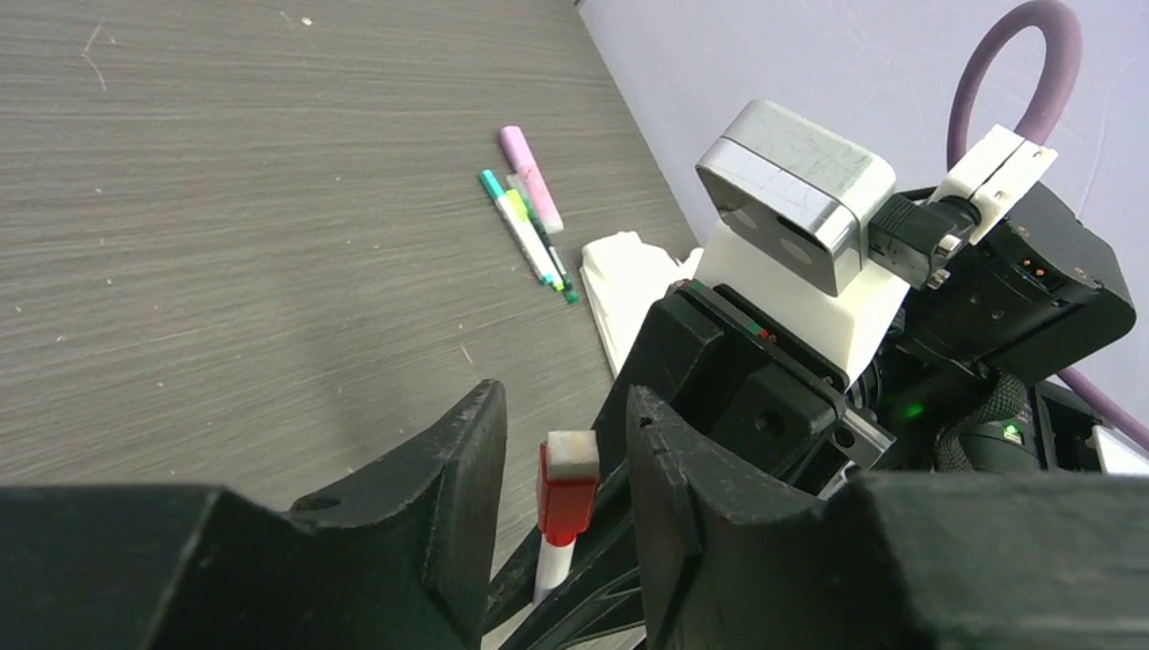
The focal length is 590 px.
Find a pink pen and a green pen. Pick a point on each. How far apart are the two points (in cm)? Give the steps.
Pink pen: at (512, 138), depth ≈ 58.0 cm
Green pen: at (516, 183), depth ≈ 57.3 cm
Difference across the image ≈ 4.7 cm
Depth difference = 58.0 - 57.3 = 0.7 cm
Distance = √(difference across the image² + depth difference²) = √(4.7² + 0.7²) = 4.8 cm
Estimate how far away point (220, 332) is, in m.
0.37
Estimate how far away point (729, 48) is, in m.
0.68
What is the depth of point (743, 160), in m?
0.14
